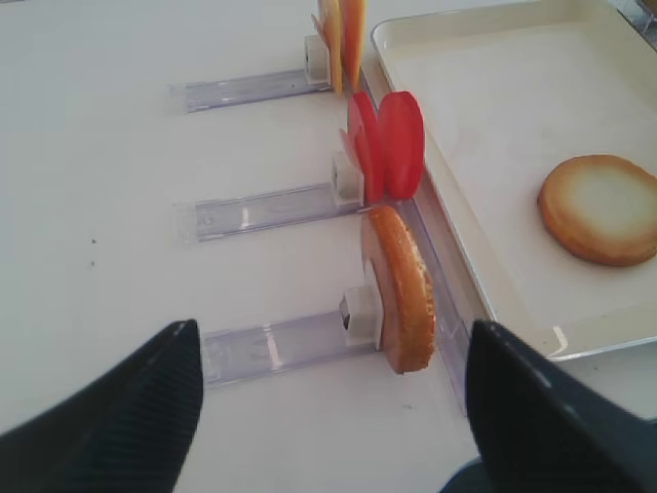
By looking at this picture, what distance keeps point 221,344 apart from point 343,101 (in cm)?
25.6

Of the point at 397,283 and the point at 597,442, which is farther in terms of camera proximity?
the point at 397,283

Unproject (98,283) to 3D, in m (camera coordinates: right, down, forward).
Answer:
(-0.165, 0.043, 0.361)

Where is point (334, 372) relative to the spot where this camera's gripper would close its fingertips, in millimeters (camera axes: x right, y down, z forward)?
(2, 67, 200)

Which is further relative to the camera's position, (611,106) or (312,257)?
(611,106)

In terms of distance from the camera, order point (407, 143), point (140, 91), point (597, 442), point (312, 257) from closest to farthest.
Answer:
point (597, 442) < point (407, 143) < point (312, 257) < point (140, 91)

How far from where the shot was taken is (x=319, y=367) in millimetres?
323

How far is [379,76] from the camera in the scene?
48.2 cm

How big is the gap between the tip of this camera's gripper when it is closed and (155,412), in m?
0.044

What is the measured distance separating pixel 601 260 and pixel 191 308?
0.290 m

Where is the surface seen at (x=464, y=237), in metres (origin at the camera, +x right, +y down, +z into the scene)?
(0.102, 0.010, 0.381)

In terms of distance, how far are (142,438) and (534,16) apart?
0.566m

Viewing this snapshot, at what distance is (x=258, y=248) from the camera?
378 millimetres

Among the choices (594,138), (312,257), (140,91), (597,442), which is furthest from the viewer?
(140,91)

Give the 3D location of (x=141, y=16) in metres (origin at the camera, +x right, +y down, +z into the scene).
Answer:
(-0.209, -0.229, 0.563)

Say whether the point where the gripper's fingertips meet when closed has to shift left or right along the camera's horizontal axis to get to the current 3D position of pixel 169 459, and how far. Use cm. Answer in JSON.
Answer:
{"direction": "left", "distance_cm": 3.3}

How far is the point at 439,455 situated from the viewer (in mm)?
293

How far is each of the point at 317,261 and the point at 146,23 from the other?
36.3cm

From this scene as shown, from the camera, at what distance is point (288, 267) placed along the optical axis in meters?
0.368

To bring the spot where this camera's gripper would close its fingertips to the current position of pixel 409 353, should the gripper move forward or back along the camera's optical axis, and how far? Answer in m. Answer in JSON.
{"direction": "forward", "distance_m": 0.143}

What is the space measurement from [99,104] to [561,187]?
412 millimetres

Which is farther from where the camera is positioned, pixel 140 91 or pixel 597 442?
pixel 140 91

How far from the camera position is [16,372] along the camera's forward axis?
324 mm

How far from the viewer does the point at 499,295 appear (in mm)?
353

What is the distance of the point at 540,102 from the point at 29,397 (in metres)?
0.464

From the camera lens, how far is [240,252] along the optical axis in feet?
1.233

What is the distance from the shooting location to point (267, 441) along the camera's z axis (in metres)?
0.298
